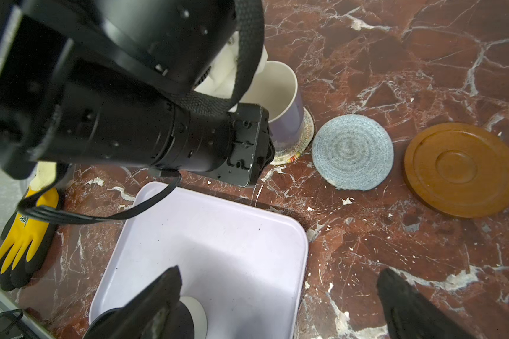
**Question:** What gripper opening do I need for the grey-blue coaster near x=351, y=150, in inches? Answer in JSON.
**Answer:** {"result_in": 4.2}

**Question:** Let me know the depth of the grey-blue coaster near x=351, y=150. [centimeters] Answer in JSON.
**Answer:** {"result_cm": 27.9}

